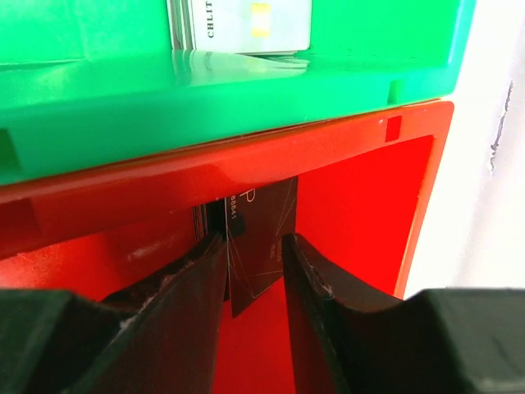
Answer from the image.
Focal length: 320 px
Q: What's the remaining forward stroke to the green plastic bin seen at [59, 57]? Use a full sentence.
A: The fingertips would draw level with the green plastic bin seen at [59, 57] after a forward move of 1.5 cm.
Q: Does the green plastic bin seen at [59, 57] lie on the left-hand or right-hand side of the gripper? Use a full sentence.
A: In this image, the green plastic bin seen at [59, 57] sits on the gripper's left.
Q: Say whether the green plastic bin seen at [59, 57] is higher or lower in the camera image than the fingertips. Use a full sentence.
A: In the camera image, the green plastic bin seen at [59, 57] appears higher than the fingertips.
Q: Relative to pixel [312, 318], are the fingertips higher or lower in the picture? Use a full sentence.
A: The fingertips are higher in the picture.
